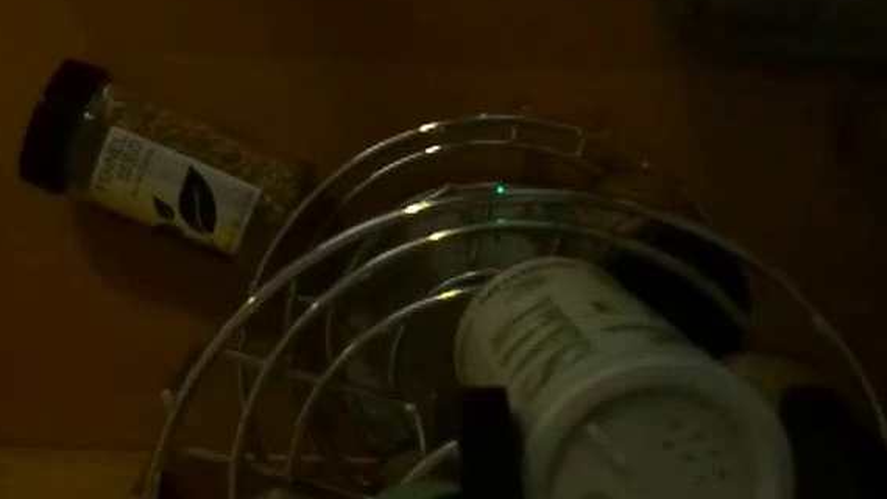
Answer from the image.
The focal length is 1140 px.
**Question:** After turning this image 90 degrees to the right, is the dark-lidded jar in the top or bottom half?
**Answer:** top

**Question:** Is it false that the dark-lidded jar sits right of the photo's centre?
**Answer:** yes

